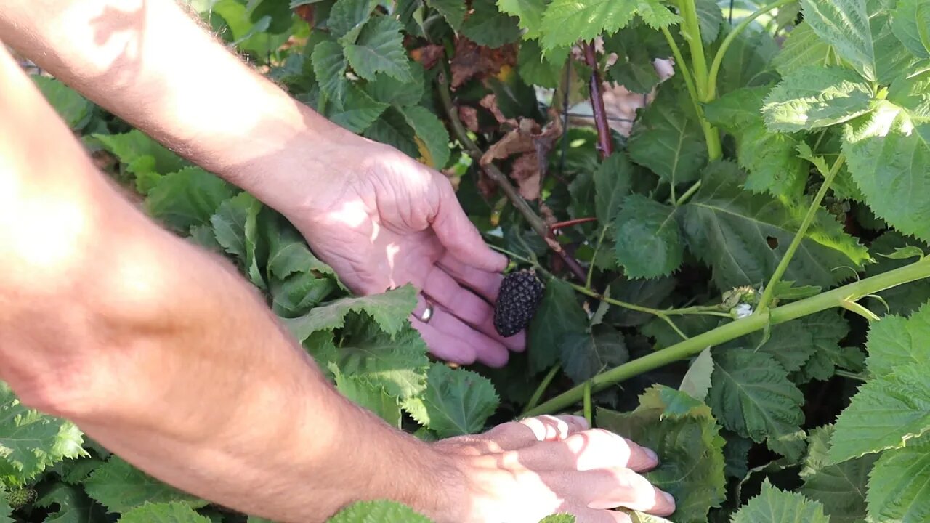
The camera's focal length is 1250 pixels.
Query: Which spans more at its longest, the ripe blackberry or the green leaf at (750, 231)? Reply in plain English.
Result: In real life, the green leaf.
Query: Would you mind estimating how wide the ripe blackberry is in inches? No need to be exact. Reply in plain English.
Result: About 1 inch across.
